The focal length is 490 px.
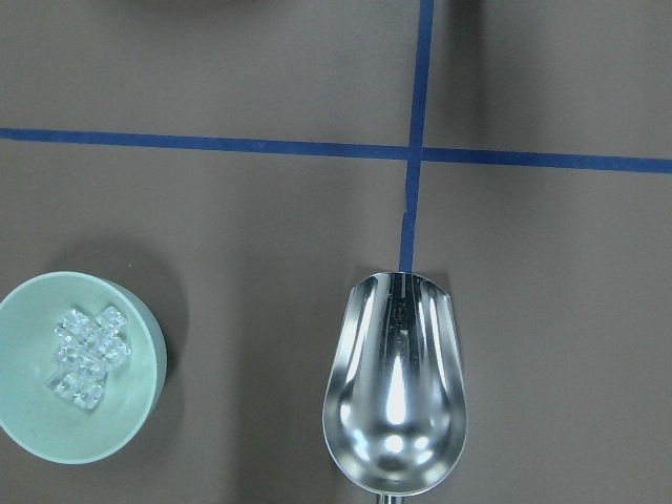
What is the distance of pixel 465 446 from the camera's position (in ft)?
1.194

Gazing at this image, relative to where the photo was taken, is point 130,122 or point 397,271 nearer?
point 397,271

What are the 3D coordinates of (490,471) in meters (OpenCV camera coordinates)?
(0.114, 0.165, 0.360)

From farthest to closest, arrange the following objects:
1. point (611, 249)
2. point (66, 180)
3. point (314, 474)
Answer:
point (66, 180) > point (314, 474) > point (611, 249)

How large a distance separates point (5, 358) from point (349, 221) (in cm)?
29.1

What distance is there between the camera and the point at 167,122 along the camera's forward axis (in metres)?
0.391

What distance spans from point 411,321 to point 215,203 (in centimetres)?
17.8

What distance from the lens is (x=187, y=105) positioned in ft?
1.274

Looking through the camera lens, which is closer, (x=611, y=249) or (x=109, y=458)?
(x=611, y=249)

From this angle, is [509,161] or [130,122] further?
[130,122]

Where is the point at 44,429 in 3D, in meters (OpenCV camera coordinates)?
(-0.223, 0.137, 0.368)

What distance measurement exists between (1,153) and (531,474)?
497 millimetres

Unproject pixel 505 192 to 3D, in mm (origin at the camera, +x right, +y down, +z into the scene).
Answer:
(124, -43, 358)

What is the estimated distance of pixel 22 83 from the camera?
0.407 meters

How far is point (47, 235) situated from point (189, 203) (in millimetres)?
128

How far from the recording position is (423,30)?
0.364 meters

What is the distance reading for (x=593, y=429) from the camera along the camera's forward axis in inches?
13.81

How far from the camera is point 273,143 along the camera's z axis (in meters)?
0.380

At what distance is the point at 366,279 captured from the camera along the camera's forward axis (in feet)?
1.178

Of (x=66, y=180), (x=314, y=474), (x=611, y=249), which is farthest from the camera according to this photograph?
(x=66, y=180)

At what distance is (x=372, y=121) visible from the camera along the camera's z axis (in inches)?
14.56

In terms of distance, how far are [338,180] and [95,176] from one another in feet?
0.663

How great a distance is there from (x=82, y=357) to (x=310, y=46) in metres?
0.307
